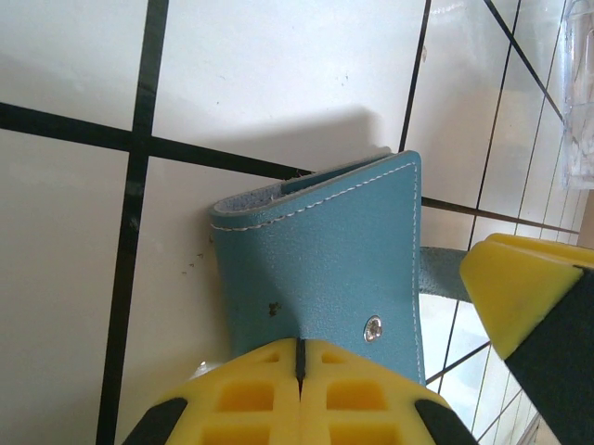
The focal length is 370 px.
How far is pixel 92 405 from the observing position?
0.07 metres

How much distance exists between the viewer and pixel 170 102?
0.07 metres

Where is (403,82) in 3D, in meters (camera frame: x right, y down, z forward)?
(0.040, -0.052, 0.134)

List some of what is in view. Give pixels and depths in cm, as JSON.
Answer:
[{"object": "teal card holder", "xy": [334, 250], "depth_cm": 9.3}]

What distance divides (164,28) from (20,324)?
0.197 ft

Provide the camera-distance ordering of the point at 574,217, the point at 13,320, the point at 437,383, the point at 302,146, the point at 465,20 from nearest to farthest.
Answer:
the point at 13,320, the point at 302,146, the point at 465,20, the point at 437,383, the point at 574,217

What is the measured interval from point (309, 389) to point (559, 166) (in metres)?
0.41

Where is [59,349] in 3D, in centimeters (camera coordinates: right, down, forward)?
(-4.4, 2.3, 6.8)

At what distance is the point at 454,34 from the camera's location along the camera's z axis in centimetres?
15.6

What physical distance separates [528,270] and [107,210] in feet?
0.38

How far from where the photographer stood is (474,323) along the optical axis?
0.25 meters

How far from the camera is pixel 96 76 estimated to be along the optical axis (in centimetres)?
6.4

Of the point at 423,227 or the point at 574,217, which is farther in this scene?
the point at 574,217

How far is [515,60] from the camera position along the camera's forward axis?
217 millimetres

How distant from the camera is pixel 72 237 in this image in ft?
0.22

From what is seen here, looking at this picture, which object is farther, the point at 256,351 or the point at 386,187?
the point at 386,187

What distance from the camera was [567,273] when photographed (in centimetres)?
10.1

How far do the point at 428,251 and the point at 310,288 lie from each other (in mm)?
75
